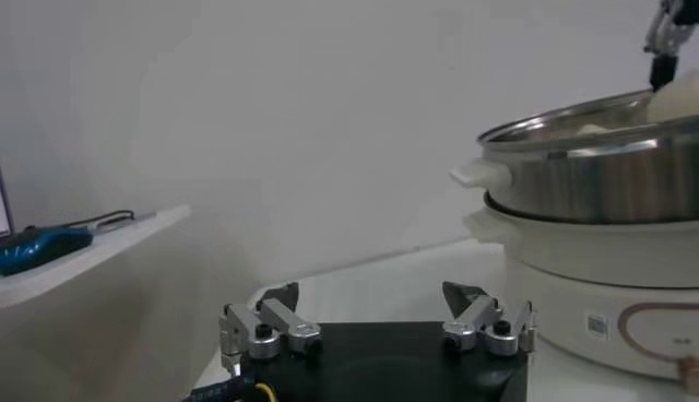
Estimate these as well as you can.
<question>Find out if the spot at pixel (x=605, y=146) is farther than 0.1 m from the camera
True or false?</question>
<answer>True.</answer>
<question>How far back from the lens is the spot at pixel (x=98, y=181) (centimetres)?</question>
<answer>Roughly 71.3 cm.</answer>
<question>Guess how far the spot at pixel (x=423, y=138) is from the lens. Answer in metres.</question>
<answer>Looks like 0.684 m.</answer>
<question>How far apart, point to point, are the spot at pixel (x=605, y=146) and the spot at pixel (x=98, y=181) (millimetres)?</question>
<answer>Around 829 mm.</answer>
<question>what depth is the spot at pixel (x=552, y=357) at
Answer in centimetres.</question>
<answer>Depth: 35.8 cm.</answer>
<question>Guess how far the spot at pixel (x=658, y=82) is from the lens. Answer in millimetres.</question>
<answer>Looks like 398 mm.</answer>
